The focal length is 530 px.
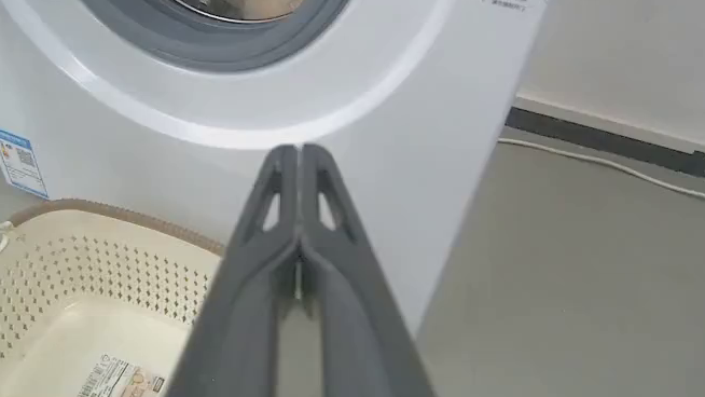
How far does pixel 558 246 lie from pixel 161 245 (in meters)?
0.59

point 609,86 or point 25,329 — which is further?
point 609,86

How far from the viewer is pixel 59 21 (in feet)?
1.67

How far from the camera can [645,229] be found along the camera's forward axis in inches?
35.52

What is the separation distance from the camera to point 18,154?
660 mm

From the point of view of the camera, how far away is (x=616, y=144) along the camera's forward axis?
1.00 meters

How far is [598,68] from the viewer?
92.3 cm

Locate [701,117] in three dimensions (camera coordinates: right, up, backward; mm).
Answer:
(579, 138, -931)

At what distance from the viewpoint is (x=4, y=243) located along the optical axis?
530mm

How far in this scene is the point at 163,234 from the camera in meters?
0.57

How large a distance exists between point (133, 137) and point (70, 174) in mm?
153

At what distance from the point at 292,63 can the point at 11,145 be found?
17.62 inches

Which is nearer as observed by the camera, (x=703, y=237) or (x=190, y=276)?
(x=190, y=276)

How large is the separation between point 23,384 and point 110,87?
34.2cm

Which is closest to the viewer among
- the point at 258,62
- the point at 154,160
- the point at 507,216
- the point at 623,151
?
the point at 258,62

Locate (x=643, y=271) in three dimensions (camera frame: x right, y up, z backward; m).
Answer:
(0.421, -0.103, -0.839)

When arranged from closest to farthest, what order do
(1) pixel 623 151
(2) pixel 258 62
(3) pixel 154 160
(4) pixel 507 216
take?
(2) pixel 258 62, (3) pixel 154 160, (4) pixel 507 216, (1) pixel 623 151

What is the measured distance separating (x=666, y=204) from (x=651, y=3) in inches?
13.20

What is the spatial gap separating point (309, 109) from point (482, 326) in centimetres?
40.2

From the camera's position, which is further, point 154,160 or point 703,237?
point 703,237

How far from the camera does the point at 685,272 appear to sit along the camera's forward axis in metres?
0.85

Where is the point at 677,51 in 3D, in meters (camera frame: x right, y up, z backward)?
(0.514, 0.235, -0.870)

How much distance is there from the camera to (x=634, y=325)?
2.518 ft
